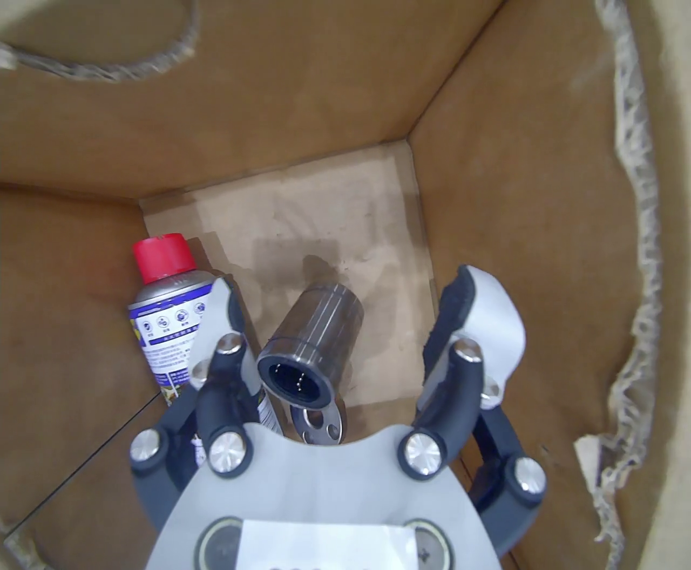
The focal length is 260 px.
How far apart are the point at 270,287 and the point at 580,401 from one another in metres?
0.192

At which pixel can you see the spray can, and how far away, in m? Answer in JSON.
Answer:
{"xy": [168, 307], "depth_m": 0.149}

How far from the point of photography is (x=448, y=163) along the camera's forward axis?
0.453 ft

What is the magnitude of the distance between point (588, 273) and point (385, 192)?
0.143 meters

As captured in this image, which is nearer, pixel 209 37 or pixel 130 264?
pixel 209 37

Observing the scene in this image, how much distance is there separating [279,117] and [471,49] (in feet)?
0.282

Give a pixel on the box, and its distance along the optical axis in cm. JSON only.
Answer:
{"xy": [513, 189], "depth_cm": 9.4}

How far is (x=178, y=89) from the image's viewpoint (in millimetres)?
84

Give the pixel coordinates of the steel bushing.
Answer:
[311,346]

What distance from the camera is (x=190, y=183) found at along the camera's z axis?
0.181m

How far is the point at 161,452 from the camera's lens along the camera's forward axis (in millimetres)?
66

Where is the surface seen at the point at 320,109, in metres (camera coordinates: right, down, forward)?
(-0.007, -0.079, 0.121)

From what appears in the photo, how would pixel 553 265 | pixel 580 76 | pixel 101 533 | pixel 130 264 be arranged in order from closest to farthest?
1. pixel 580 76
2. pixel 553 265
3. pixel 101 533
4. pixel 130 264

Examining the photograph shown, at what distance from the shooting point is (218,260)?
20.7 centimetres

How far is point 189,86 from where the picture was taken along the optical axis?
8.4 cm

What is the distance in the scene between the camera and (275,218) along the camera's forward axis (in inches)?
7.89

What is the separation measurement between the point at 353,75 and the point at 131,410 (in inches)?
8.71

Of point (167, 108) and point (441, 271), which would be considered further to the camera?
point (441, 271)

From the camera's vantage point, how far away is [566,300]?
8.1cm

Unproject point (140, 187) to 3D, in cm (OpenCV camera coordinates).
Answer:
(-12.9, -5.8, 16.6)
